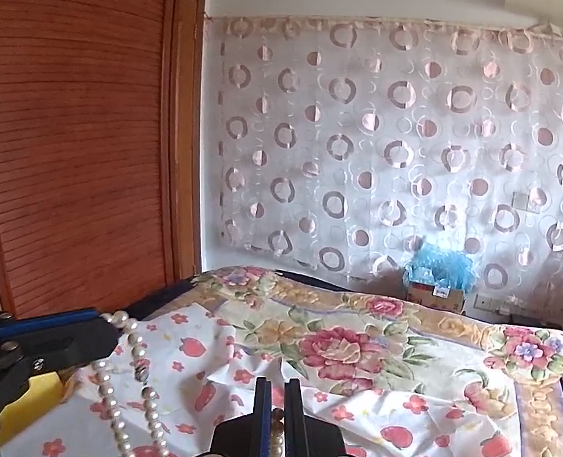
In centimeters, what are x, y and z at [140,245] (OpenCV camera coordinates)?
(-49.6, 4.9, 126.4)

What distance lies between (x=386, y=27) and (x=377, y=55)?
178 mm

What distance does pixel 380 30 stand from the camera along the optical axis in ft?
5.837

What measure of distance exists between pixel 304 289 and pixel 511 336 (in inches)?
31.97

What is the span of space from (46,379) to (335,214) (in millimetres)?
1724

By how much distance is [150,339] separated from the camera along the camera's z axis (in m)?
0.977

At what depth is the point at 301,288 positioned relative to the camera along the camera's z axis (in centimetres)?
145.8

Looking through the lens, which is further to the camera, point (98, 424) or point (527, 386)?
point (527, 386)

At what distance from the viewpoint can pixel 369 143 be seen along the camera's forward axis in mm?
1950

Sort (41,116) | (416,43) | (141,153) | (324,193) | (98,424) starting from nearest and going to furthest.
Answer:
(98,424) < (41,116) < (141,153) < (416,43) < (324,193)

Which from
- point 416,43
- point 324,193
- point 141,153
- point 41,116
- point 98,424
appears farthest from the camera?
point 324,193

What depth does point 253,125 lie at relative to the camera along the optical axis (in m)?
2.189

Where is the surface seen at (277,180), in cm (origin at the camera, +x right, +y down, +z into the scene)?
(-2.1, -28.3, 220.7)

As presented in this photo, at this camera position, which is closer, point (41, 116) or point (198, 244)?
point (41, 116)

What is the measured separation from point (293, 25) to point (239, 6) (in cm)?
41.6

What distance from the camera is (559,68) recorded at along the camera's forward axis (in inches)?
55.71

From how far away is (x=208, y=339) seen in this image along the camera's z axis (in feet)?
3.511

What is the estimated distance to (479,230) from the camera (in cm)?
181.4

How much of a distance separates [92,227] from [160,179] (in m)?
0.344

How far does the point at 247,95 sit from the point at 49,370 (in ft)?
7.259

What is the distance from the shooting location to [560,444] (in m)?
0.638

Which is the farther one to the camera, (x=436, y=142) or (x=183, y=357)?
(x=436, y=142)

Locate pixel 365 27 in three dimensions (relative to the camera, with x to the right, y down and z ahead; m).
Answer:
(0.444, -1.111, 1.810)
